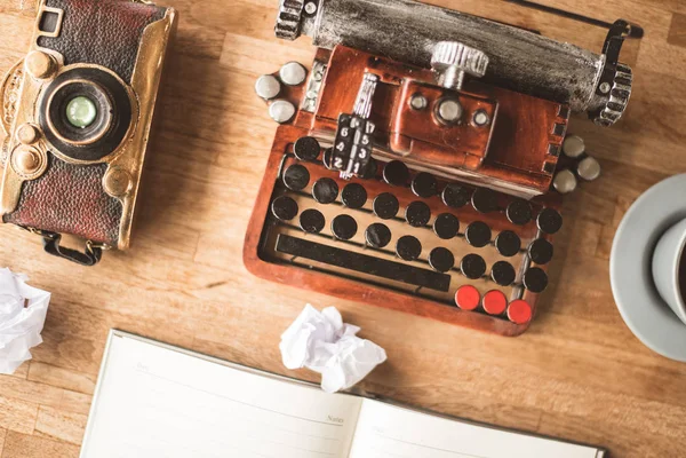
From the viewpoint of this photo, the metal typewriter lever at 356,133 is 19.3in away.
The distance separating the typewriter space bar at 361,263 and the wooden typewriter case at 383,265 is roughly 0.5in.
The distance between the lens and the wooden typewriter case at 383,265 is 22.5in.
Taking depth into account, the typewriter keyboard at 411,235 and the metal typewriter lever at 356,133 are 4.3in apart.
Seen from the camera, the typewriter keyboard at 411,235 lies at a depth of 22.7in.
